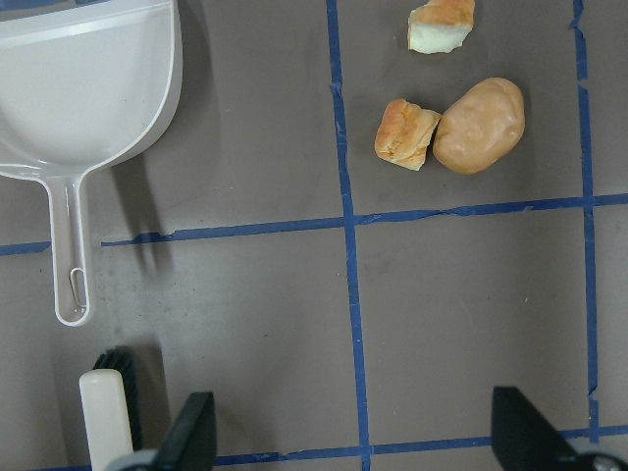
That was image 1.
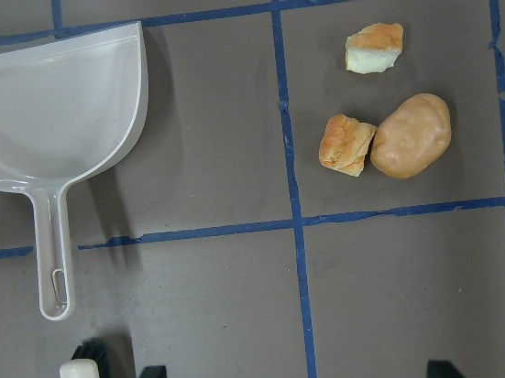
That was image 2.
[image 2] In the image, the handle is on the left.
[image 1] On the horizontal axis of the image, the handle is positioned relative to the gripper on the left.
